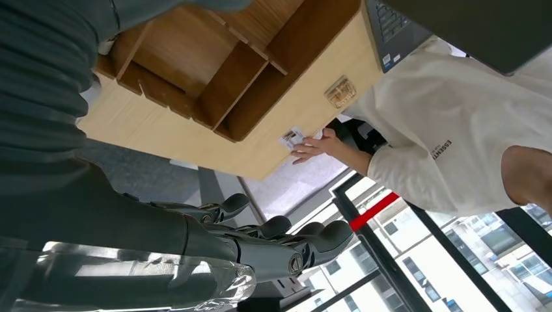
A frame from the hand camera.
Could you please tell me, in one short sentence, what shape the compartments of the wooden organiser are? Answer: The compartments are rectangular.
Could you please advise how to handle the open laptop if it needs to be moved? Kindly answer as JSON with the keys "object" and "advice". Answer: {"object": "laptop", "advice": "Close the lid gently, support it from underneath, and avoid pressing on the screen or dropping it."}
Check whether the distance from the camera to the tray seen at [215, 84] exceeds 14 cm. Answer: Yes
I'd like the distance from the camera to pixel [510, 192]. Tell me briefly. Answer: Depth: 69.7 cm.
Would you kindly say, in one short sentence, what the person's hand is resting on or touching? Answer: The person's hand is touching a small white item with printing on it, at the edge of the light wooden surface.
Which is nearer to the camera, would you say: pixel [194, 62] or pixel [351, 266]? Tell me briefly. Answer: Pixel [194, 62], it seems.
